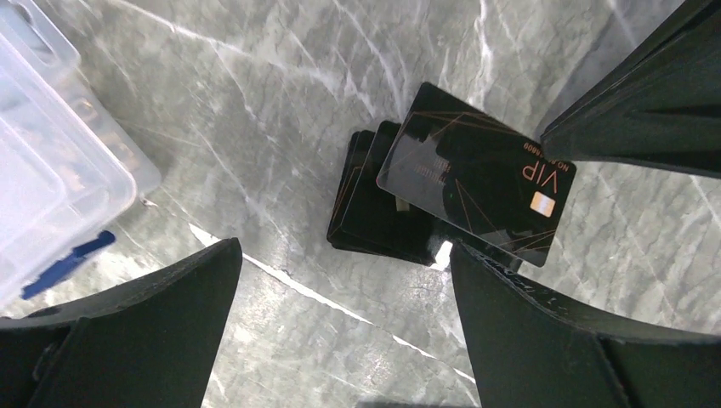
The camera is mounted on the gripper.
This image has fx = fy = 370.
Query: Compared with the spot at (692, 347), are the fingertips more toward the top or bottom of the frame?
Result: Top
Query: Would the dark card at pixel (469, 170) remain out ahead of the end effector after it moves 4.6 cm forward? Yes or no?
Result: No
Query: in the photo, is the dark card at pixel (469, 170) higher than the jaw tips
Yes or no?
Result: Yes
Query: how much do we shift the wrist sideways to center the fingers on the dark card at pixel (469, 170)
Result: Right by 5.4 cm
